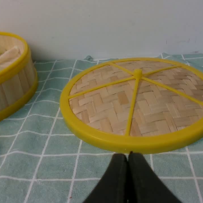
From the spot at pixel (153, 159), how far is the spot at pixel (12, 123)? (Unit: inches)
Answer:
About 8.4 inches.
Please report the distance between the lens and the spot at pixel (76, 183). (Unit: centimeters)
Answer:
It's about 28.4 centimeters away.
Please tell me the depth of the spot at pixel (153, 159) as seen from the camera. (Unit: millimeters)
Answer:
296 millimeters from the camera.
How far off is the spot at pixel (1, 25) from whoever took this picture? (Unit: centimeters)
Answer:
Its depth is about 52.0 centimeters.
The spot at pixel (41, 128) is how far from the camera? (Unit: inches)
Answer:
It's 14.5 inches away.
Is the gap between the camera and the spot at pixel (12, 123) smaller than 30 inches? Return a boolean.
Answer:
True
